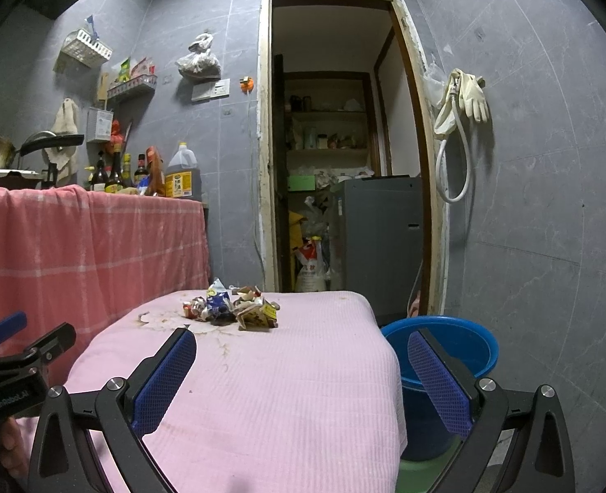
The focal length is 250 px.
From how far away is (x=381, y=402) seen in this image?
0.21 m

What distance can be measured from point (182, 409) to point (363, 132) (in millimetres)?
2398

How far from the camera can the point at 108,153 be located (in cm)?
83.3

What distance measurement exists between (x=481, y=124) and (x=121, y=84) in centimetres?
154.2

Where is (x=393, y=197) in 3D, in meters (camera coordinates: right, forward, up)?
(0.495, 1.304, 0.267)

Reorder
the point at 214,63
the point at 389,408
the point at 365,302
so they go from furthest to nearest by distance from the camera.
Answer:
the point at 214,63 > the point at 365,302 > the point at 389,408

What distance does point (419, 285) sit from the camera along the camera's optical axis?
1.33 metres

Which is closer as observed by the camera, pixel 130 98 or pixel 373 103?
pixel 130 98

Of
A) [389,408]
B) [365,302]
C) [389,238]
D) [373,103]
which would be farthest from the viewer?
[373,103]

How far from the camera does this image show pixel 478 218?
822 millimetres

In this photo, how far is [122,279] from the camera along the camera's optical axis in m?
0.42

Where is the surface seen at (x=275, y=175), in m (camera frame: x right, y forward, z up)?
(-0.113, 1.030, 0.297)

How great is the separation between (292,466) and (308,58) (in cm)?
256.1

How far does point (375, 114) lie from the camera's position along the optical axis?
2.00 m

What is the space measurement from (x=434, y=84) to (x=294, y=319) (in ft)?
3.43

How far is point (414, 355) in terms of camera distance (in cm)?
10.0

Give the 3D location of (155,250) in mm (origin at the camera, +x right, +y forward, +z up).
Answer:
(-369, 555, -7)

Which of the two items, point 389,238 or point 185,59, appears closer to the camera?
point 185,59

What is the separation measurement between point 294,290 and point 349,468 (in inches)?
70.60

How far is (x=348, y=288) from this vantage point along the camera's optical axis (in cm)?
135.0

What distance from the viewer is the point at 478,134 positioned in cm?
74.0

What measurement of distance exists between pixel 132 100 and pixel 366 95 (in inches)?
76.86
